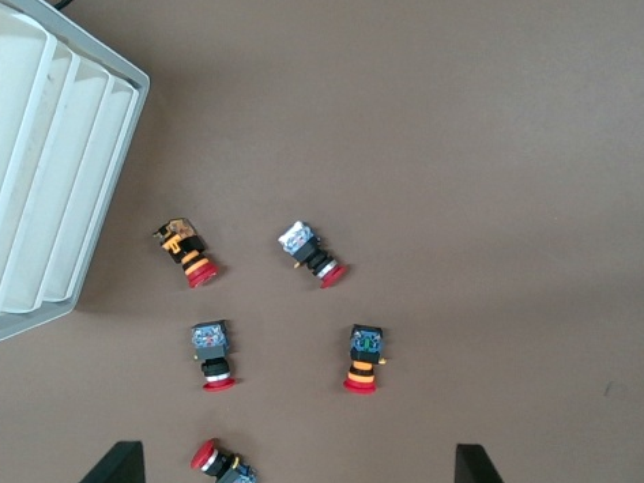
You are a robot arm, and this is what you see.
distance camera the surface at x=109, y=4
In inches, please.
approx. 23.7 in

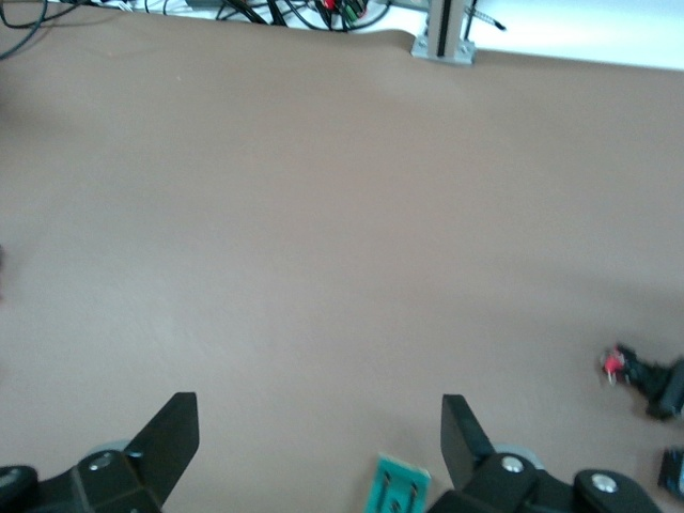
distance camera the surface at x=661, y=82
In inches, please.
approx. 19.8 in

